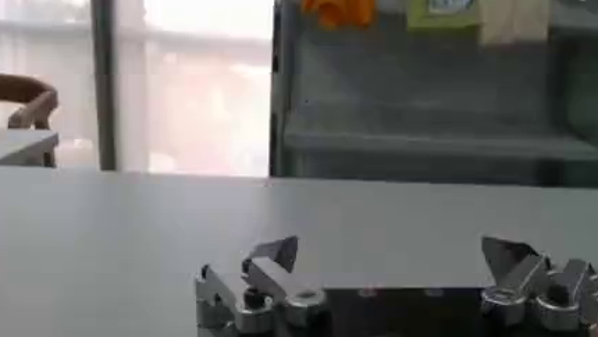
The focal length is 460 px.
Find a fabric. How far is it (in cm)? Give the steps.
Pixel: (516, 2)
Edges: (480, 13), (550, 13)
Size in pixels = 550 - 480 = 70 px
Physical size: about 19.0 cm
Distance = focal length * physical size / size in pixels = 460 * 19.0 / 70 = 124.9 cm
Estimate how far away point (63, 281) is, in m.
0.380
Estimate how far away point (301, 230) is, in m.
0.506
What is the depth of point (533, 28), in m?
1.201
